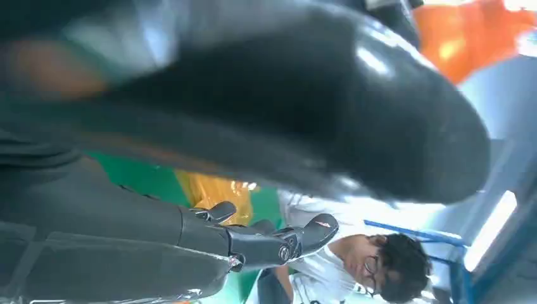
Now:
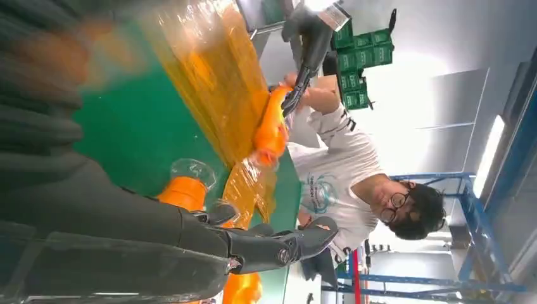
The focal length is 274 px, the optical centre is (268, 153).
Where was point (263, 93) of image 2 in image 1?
hidden
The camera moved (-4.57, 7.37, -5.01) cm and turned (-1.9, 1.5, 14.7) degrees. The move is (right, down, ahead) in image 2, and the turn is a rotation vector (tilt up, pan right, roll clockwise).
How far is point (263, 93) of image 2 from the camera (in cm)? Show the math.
In image 1: hidden, so can't triangulate
Depth by eye ≈ 72.7 cm
